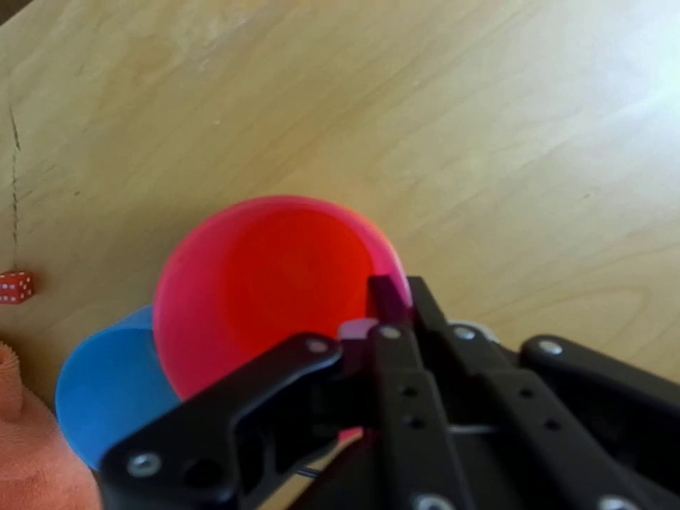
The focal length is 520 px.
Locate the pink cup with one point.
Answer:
(193,304)

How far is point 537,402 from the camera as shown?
97 mm

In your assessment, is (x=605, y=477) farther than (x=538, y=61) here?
No

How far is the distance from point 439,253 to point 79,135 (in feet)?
0.674

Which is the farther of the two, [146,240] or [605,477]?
[146,240]

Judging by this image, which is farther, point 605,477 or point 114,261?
point 114,261

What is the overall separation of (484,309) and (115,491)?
24.9 cm

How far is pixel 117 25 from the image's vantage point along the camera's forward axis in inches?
10.18

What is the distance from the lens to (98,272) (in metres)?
0.288

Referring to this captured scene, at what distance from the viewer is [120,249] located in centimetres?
28.5

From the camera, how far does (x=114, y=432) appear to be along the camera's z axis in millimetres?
230

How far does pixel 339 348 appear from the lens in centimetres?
12.1

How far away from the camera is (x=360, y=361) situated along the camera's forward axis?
12.5 cm

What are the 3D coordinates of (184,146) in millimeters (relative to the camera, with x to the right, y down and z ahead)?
(-83, -58, 273)

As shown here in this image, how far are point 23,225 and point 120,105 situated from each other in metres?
0.089

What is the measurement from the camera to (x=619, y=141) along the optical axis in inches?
10.94

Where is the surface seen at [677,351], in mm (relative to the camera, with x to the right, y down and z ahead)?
(187, 54, 305)

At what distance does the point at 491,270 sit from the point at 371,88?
11.8 centimetres
